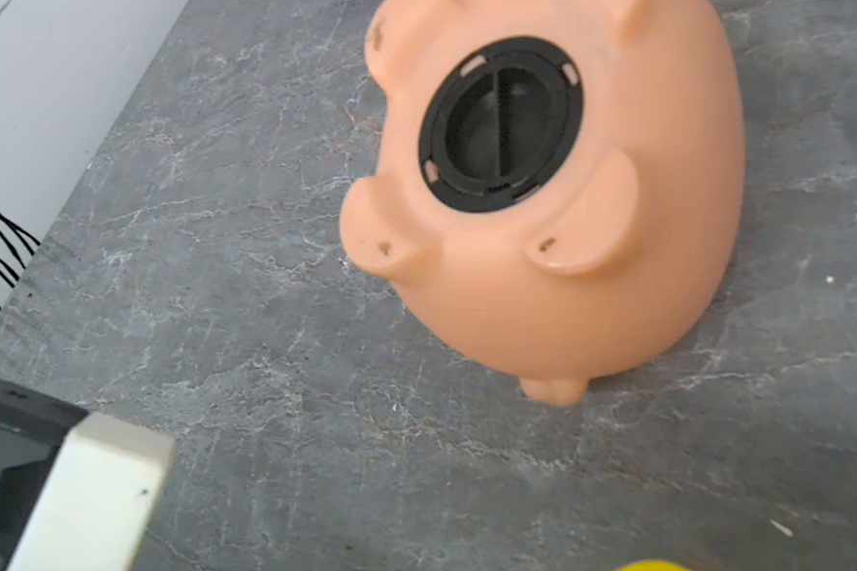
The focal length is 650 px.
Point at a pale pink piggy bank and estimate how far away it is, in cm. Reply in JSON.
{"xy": [543, 216], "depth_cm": 14.4}
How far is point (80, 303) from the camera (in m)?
0.41
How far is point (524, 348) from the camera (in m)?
0.17
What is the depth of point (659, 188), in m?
0.14
